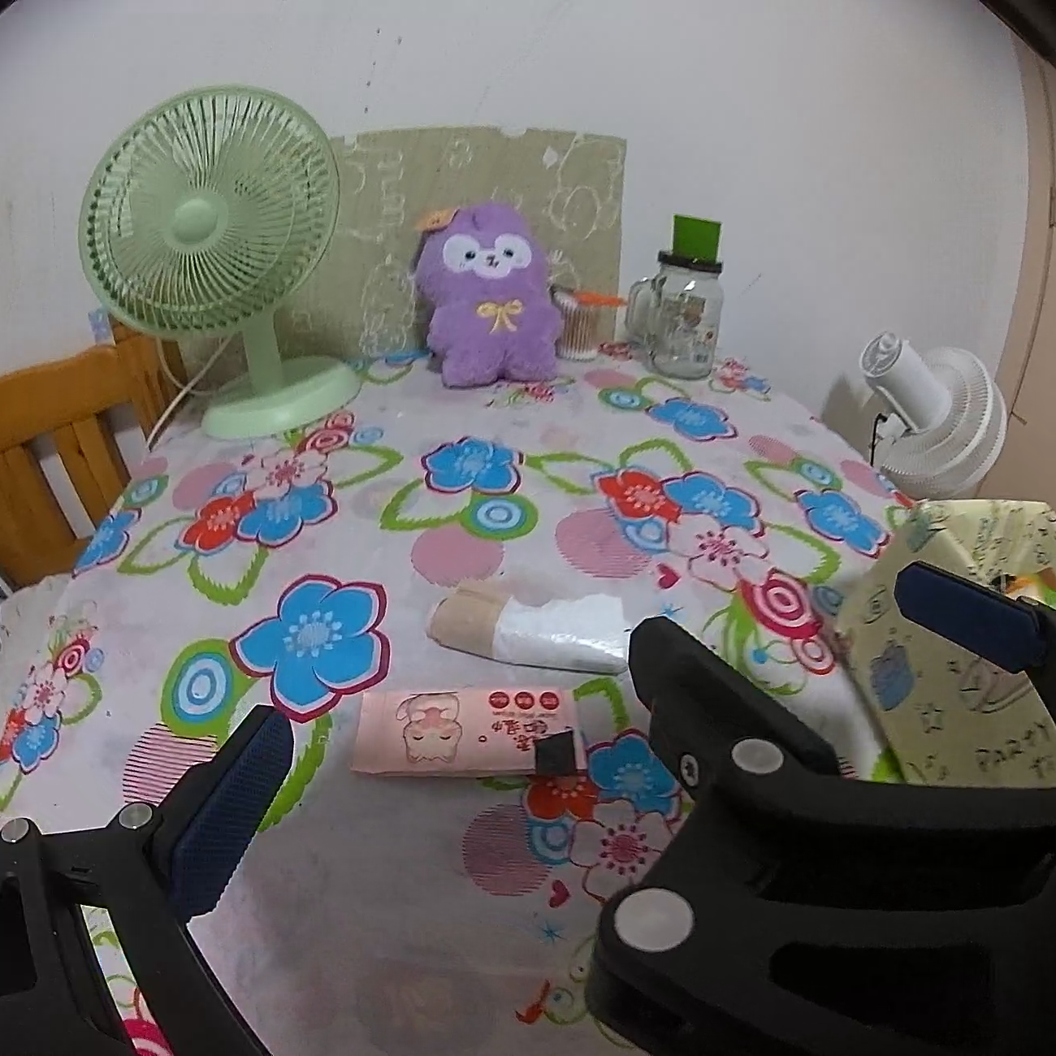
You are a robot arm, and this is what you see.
Operator: If the arm on the image's right takes whichever of the two is further right, which does it take, the purple plush toy or the white fan located at (918, 448)?
Robot: the white fan
Operator: Under the convention that brightness falls off with distance from the lens in a depth image, which object shows up more brightly, the purple plush toy or the green desk fan located at (209, 210)?
Robot: the green desk fan
Operator: Which of the pink card located at (448, 731) or the purple plush toy could the wrist camera touch with a longer straight move?
Robot: the purple plush toy
Operator: Which way would a fan aimed from the green desk fan located at (209, 210) at the purple plush toy push the air, left or right as seen by the camera?
Robot: right
Operator: Which of the green desk fan located at (209, 210) or the white fan located at (918, 448) could a straight wire from the camera reach using the shorter length?
Robot: the green desk fan
Operator: If this were one lens of a stereo pair, which would show the smaller disparity between left and right images: the white fan located at (918, 448) or the pink card located at (448, 731)?
Robot: the white fan
